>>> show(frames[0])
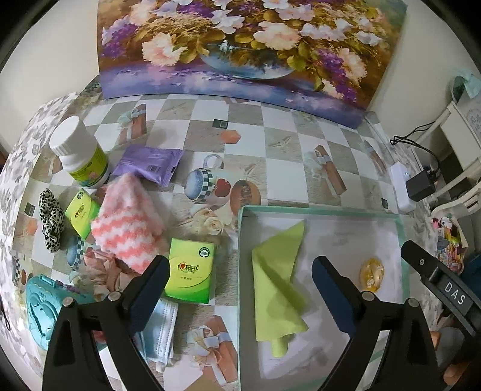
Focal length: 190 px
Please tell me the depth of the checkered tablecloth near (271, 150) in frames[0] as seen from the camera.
27.4 cm
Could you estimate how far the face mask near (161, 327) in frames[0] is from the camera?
14.7 cm
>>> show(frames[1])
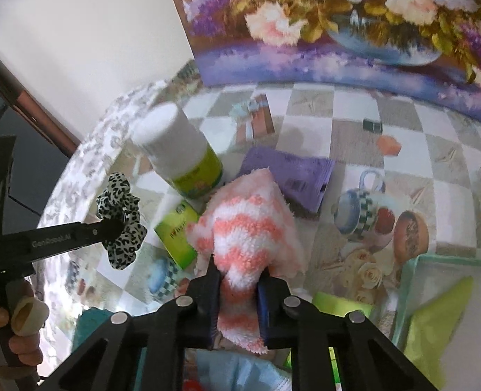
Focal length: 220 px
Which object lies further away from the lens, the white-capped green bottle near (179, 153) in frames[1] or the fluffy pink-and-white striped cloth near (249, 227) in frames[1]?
The white-capped green bottle
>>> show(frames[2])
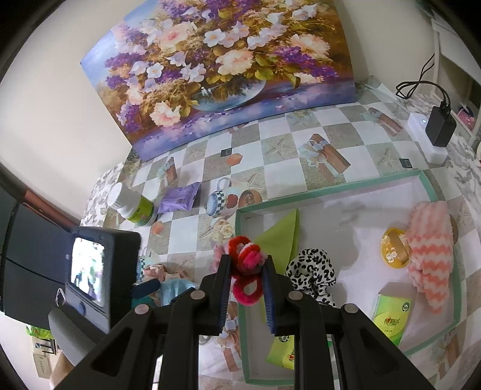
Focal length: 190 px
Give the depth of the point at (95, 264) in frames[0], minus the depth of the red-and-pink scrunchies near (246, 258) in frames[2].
4.9 cm
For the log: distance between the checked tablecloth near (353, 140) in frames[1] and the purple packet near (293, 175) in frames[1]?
9.2 cm
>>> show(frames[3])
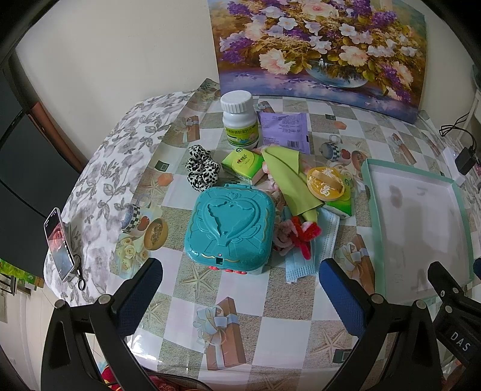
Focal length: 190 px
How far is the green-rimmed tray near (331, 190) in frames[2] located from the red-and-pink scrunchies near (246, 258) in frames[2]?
17.2 cm
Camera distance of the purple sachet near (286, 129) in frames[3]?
25.1 cm
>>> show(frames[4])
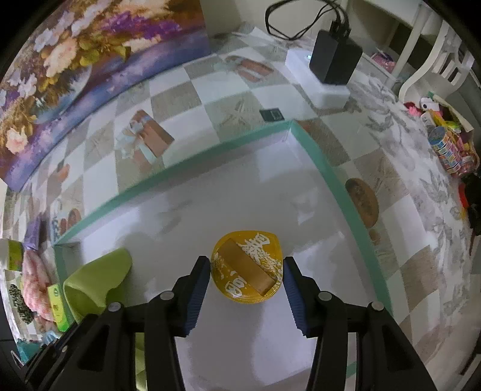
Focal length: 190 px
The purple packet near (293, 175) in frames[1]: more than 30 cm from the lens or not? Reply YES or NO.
NO
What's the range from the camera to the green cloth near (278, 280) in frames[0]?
18.8 cm
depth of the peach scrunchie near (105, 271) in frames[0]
15.7 cm
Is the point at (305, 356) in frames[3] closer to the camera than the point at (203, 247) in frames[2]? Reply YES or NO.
YES
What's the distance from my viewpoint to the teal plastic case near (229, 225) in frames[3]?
16.6 cm
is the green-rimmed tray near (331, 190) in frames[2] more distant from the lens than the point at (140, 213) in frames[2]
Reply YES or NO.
NO
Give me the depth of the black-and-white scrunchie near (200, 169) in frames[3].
29.0 cm
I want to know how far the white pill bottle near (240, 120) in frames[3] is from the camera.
26.9 cm
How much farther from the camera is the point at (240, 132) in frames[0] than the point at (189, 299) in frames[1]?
20.6 cm
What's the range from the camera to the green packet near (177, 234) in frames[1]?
19.8 cm
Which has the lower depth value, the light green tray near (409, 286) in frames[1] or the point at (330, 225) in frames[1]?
The light green tray near (409, 286) in frames[1]
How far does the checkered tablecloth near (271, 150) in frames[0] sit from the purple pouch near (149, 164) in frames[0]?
17.9 cm
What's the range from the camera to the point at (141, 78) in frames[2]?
29.5 cm
